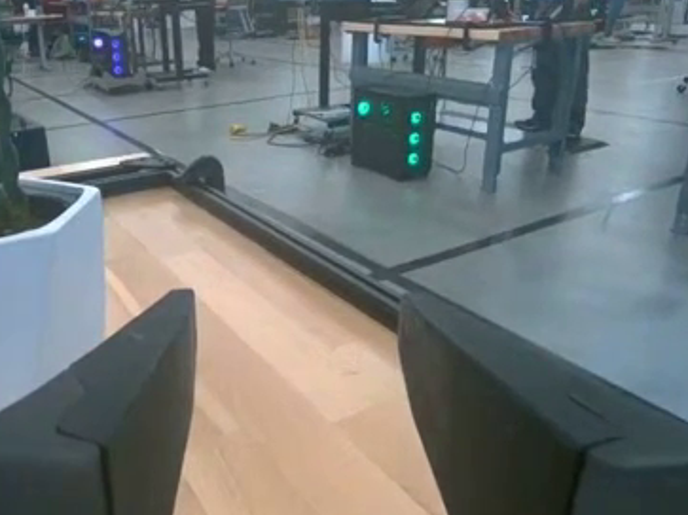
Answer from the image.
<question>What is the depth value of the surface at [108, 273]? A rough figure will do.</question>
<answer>54 centimeters</answer>
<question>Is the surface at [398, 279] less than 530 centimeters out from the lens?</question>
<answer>Yes</answer>
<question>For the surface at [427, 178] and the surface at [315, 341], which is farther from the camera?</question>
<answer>The surface at [427, 178]</answer>
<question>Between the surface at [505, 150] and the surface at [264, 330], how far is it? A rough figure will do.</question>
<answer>299 centimeters</answer>
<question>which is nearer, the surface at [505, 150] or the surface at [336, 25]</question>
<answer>The surface at [505, 150]</answer>
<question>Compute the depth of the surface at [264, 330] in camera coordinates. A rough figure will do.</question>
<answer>46 centimeters</answer>
